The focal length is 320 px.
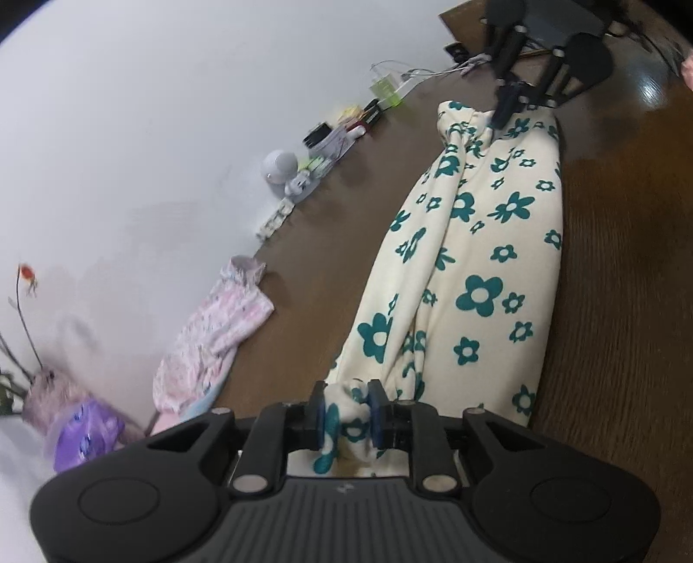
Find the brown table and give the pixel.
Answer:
(627,303)

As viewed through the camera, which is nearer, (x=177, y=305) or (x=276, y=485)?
(x=276, y=485)

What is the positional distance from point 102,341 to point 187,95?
579 millimetres

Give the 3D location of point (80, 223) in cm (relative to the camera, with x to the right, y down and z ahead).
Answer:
(-52.5, -17.8, 45.3)

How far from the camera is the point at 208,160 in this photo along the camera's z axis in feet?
2.005

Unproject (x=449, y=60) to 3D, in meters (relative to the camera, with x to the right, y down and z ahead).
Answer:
(0.416, -1.032, 0.959)

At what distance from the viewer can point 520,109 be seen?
21.7 centimetres

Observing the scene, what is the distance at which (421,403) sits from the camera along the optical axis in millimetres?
103

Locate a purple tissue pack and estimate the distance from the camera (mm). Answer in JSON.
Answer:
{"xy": [82, 428], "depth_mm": 311}

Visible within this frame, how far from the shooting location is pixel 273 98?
692mm

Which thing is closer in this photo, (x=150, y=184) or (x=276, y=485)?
(x=276, y=485)

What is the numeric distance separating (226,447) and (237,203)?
679 millimetres

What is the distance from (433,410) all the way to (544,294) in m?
0.093

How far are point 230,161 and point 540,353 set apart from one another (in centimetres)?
72.2

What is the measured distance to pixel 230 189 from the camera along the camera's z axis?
64.8 cm

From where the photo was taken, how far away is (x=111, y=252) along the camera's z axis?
1.647 ft

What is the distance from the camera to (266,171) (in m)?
0.658

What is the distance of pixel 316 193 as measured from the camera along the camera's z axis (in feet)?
2.098

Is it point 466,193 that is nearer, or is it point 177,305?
point 466,193
